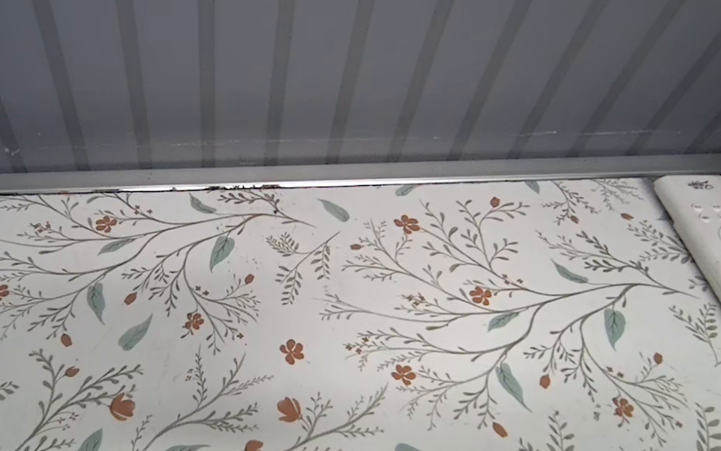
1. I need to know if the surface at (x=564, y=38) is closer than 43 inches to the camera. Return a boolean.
true
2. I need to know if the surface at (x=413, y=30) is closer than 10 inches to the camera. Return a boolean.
false
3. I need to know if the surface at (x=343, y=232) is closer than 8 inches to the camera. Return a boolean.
false
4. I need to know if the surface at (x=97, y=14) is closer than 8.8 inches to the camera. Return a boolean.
false
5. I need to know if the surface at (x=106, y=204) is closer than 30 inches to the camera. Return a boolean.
true
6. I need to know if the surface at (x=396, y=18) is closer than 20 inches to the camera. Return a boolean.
true
